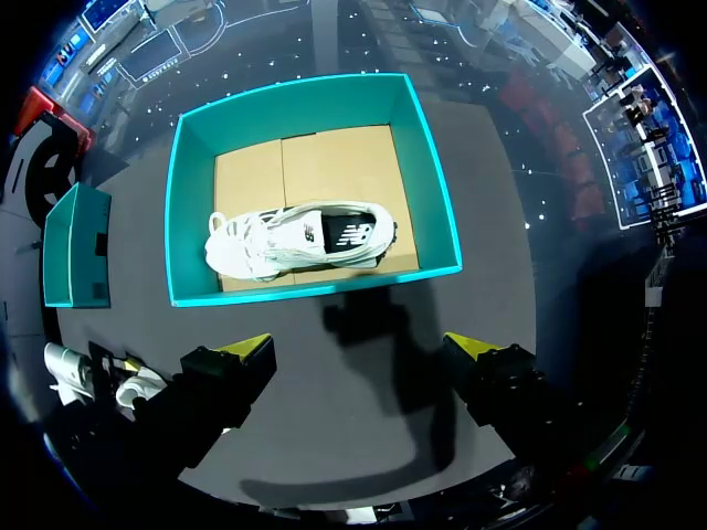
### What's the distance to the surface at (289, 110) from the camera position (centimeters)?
32.1 centimetres.

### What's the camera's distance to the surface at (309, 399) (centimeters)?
35.8 centimetres.

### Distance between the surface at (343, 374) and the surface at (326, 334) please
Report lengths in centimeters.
8.1 centimetres.

